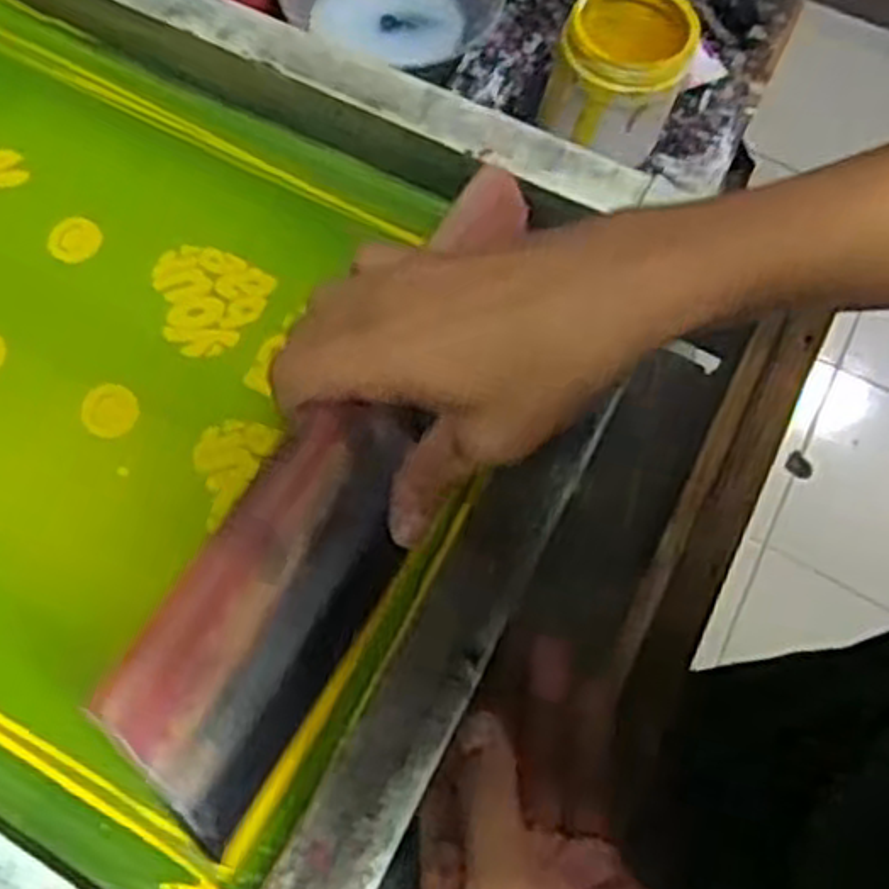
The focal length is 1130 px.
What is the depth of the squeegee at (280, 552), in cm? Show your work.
Endpoints: (520, 187), (147, 783)
Actual size ≈ 26.7 cm
Apparent size = √((520 - 147)² + (783 - 187)²) = 703 px
Depth = focal length · actual size / apparent size = 1130 · 26.7 / 703 = 42.9 cm
